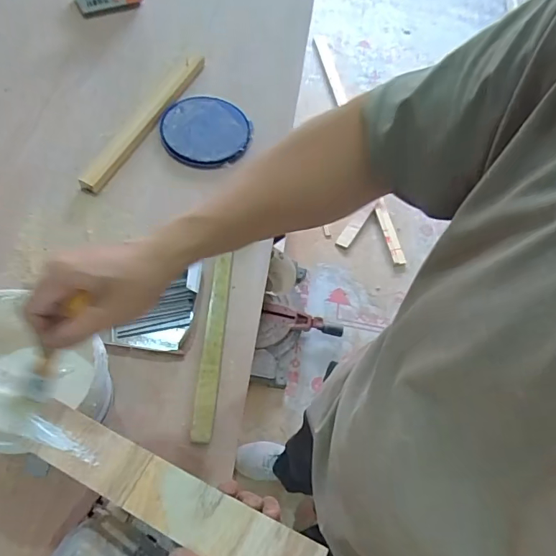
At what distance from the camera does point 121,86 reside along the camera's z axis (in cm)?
81.5

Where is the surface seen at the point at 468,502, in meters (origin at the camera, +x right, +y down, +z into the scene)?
(0.111, 0.134, 0.264)

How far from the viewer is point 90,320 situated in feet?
1.137

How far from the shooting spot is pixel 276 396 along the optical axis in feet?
4.465

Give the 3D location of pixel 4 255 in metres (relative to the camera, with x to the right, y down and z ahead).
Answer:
(-0.398, -0.031, 0.621)

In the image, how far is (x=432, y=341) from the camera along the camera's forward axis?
29.8 centimetres

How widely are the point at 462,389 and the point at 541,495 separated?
65mm

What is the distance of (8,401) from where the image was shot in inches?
15.32

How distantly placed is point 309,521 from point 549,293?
1.078m

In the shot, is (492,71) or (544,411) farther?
(492,71)

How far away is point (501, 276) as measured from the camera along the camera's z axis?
248 millimetres

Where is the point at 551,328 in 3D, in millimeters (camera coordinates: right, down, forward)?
(125, 25, 216)

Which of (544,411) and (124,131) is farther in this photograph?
(124,131)

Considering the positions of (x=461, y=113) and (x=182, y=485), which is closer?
(x=461, y=113)

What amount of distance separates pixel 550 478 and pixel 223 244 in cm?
28.2

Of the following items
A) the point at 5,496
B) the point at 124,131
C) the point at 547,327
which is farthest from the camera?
the point at 124,131

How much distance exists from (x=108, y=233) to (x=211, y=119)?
27.8cm

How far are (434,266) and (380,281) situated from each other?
1287mm

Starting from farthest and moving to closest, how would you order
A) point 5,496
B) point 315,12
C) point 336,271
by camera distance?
point 315,12 → point 336,271 → point 5,496

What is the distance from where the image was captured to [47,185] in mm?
686

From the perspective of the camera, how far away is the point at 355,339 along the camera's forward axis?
1.460 meters

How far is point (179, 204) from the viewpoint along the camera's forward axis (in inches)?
28.40

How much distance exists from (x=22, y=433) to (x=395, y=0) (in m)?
2.680
